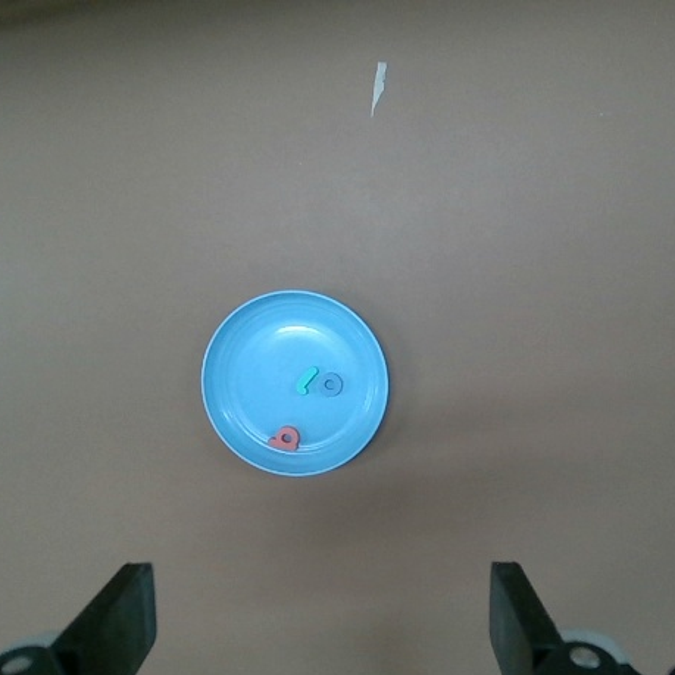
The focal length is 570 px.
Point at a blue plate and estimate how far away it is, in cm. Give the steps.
Position in the image: (294, 374)
Opposite edges: (202, 383), (387, 383)
Size in the image = 387 - 202 = 185 px
Actual size ~ 19.6 cm
Distance = focal length * actual size / size in the image = 570 * 19.6 / 185 = 60.4 cm
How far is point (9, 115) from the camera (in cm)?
60.8
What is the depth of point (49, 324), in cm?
63.2
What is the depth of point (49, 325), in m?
0.63
